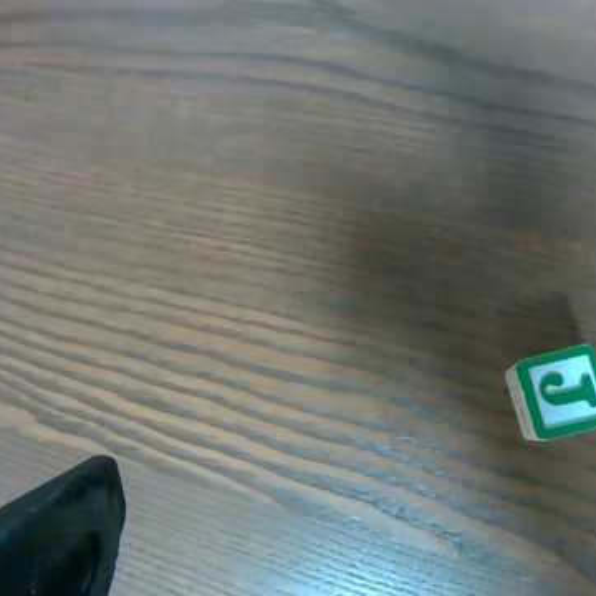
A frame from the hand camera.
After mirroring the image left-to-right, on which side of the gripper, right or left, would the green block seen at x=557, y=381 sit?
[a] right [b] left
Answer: b
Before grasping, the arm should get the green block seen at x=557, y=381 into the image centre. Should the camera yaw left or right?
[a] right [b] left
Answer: a
